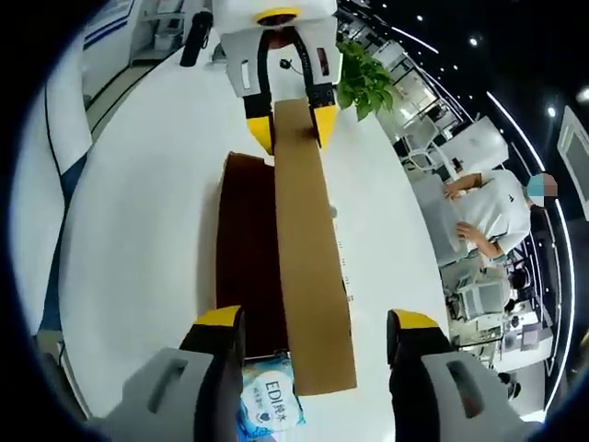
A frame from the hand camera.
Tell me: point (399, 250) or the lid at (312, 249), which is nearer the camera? lid at (312, 249)
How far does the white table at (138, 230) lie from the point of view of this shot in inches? 9.0
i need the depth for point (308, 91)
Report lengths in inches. 5.4
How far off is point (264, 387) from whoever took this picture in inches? 7.3
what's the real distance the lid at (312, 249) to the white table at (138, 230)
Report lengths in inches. 11.6
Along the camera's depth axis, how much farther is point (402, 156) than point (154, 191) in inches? 83.7
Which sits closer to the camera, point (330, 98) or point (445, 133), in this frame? point (330, 98)
